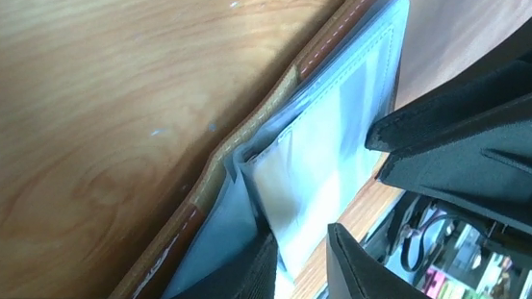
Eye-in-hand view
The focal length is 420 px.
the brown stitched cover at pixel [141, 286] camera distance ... 9.5 cm
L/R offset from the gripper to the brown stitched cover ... left 3.5 cm
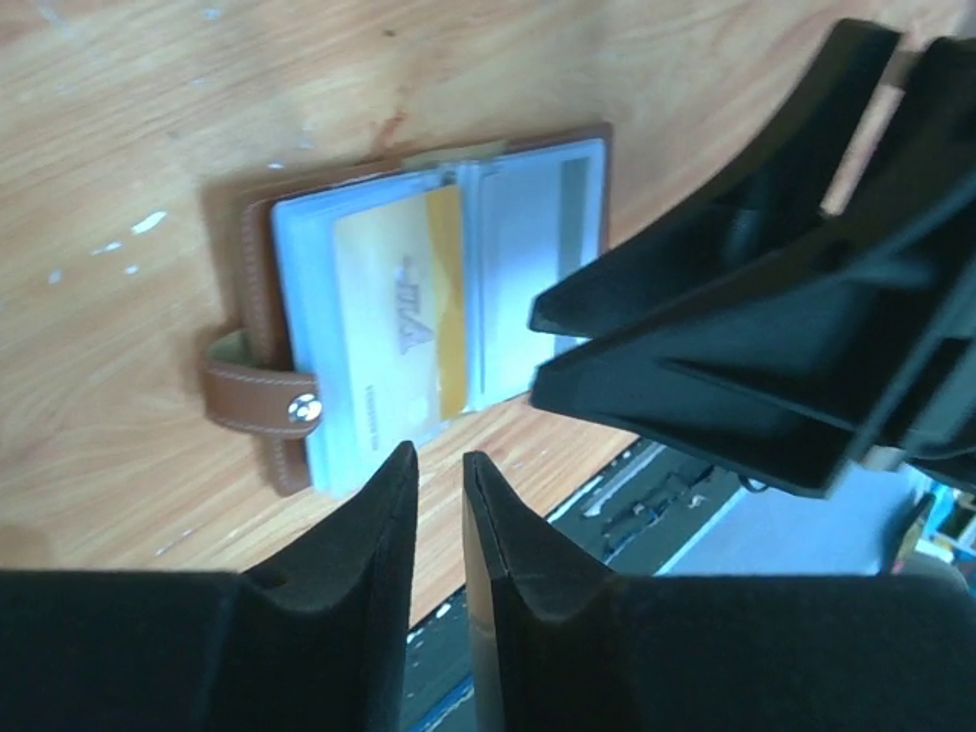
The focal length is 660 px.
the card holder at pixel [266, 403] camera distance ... 19.3 cm
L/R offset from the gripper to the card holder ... left 5.2 cm
